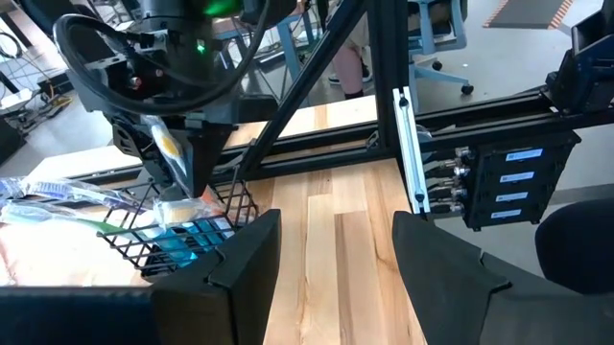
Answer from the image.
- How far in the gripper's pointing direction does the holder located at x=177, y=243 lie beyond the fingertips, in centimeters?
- Projected onto the approach axis, the distance from the fingertips to the holder located at x=177, y=243 comes to 20.1 centimeters.
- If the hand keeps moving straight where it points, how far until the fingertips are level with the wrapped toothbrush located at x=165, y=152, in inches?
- In the gripper's forward direction, the gap from the tips to the wrapped toothbrush located at x=165, y=152 measures 6.8 inches.
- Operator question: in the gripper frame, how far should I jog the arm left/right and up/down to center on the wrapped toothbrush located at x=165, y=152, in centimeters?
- To center the wrapped toothbrush located at x=165, y=152 on the tool axis, the gripper moves 14.0 centimeters to the left and 2.1 centimeters down.
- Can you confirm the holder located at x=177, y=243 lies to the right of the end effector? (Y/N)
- N
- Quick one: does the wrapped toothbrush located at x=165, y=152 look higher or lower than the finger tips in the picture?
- The wrapped toothbrush located at x=165, y=152 is higher in the picture.
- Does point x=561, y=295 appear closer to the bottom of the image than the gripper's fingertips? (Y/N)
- Y.
